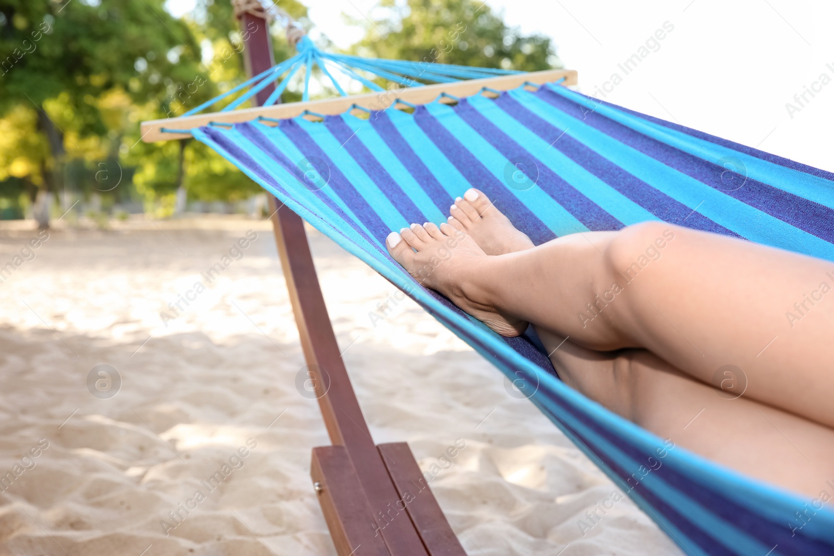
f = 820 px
Q: How long is the wooden spreader bar near (344, 104), measured along its longest visible side (meters)?
A: 0.77 m
Q: Give the depth of the wooden spreader bar near (344, 104) relative to the camera. [meters]
A: 1.43 m
